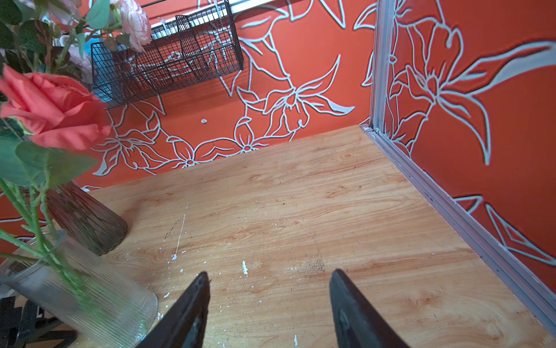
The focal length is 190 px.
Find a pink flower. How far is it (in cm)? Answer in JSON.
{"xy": [136, 24], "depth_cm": 30.5}
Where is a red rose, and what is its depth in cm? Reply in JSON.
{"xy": [53, 105], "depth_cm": 17.7}
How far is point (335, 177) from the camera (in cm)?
49.8
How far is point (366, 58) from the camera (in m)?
0.58
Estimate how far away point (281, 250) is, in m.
0.38
